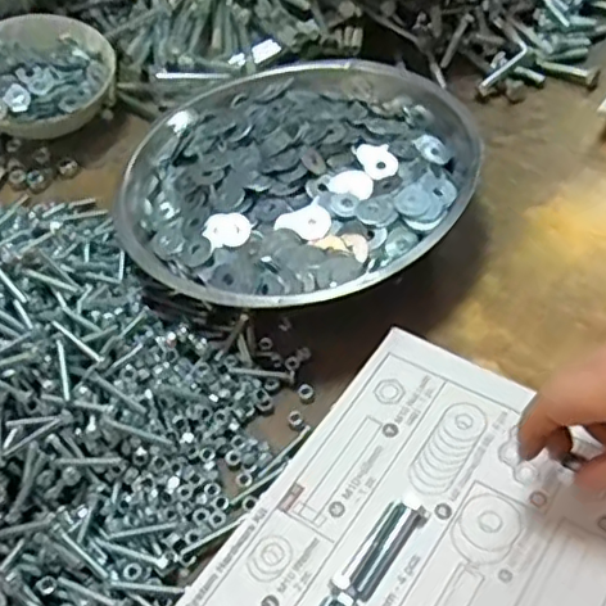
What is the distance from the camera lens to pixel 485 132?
642 mm

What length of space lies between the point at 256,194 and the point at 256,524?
0.771 feet

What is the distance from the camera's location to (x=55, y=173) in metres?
0.68

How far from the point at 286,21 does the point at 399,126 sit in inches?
8.39

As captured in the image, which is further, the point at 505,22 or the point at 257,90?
the point at 505,22

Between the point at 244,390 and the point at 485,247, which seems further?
the point at 485,247

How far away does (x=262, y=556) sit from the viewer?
1.281ft

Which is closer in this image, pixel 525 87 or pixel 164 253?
pixel 164 253

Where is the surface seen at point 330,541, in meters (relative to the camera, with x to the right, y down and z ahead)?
(0.015, 0.125, 0.391)

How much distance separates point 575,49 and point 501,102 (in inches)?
3.55

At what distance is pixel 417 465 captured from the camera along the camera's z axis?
411mm

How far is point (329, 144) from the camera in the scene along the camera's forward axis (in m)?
0.55

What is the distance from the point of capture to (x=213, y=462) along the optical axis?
0.45 m

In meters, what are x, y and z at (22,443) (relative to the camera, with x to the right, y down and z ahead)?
(-0.160, 0.080, 0.431)

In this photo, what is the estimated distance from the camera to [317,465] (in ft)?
1.39

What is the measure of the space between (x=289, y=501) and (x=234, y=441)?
0.06m

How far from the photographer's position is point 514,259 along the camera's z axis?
0.53 metres

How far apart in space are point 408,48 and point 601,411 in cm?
48.8

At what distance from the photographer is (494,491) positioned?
0.39 metres

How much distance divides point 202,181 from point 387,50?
0.28 m

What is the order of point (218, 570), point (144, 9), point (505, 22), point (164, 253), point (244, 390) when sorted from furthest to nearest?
point (144, 9) → point (505, 22) → point (164, 253) → point (244, 390) → point (218, 570)

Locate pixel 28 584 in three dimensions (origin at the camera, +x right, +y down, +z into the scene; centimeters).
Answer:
(-14.9, 15.3, 40.6)

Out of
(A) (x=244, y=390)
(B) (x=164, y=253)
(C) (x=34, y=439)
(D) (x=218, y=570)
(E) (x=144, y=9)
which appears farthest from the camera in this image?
(E) (x=144, y=9)
